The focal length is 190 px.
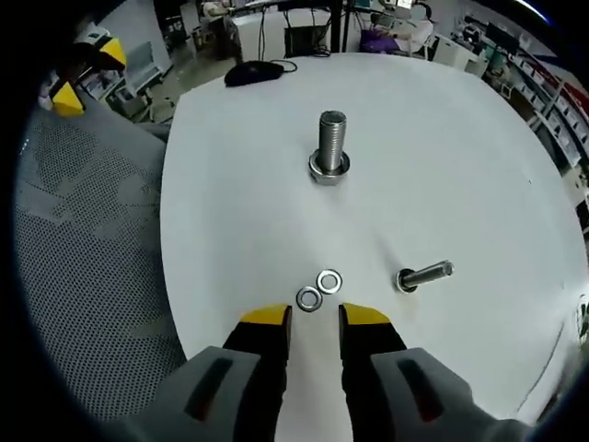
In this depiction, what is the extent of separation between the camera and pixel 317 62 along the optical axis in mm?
318

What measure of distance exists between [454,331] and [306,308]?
0.137 m

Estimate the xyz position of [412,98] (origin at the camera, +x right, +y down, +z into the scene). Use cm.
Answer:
(18.6, -21.5, 25.6)

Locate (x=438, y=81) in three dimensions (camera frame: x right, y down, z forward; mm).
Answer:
(338, -356, 315)

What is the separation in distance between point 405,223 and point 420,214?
2.1 cm

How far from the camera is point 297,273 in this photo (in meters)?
0.145

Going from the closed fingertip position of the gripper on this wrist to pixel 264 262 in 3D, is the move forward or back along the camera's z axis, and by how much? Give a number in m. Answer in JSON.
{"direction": "forward", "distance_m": 0.022}

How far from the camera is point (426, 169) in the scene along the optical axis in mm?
185

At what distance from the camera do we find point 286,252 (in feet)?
0.500

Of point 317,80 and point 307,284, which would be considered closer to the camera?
point 307,284

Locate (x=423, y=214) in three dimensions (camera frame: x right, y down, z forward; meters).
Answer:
(0.112, -0.006, 0.163)

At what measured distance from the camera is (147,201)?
19.2cm

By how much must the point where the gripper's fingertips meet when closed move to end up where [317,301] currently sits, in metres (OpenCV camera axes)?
(-0.003, 0.005, 0.008)

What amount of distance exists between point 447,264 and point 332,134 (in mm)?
113

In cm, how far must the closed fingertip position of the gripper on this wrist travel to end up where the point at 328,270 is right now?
2.5

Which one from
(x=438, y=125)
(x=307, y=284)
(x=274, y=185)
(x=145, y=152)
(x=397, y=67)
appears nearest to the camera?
(x=307, y=284)

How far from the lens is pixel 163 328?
132 millimetres

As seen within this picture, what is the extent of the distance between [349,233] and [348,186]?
4.6cm

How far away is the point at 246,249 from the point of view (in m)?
0.154

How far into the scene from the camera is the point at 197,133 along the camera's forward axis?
226mm

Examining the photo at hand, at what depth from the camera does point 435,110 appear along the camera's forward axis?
24.3cm

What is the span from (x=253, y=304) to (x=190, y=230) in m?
0.094

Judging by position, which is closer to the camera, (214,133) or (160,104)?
(214,133)

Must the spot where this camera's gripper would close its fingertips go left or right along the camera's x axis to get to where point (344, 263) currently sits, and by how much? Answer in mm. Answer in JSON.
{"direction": "right", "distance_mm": 18}

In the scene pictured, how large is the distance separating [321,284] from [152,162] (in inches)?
11.14

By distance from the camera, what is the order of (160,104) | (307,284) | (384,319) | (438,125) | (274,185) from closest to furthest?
(384,319) → (307,284) → (274,185) → (438,125) → (160,104)

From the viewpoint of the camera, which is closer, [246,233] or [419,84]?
[246,233]
